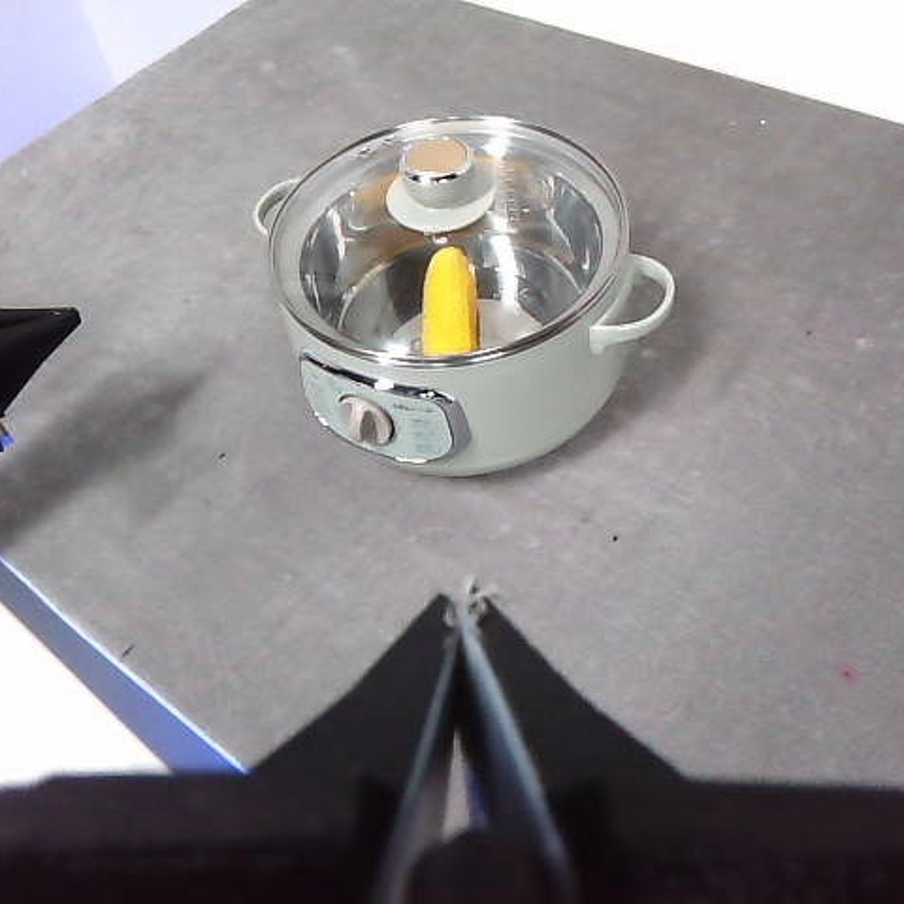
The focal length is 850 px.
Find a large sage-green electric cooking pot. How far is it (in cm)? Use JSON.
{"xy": [473, 403], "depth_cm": 51.7}
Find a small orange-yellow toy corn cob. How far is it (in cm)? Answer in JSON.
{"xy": [449, 304], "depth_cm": 59.8}
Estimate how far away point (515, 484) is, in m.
0.600
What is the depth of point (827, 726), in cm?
48.5
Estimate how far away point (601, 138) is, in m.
0.815
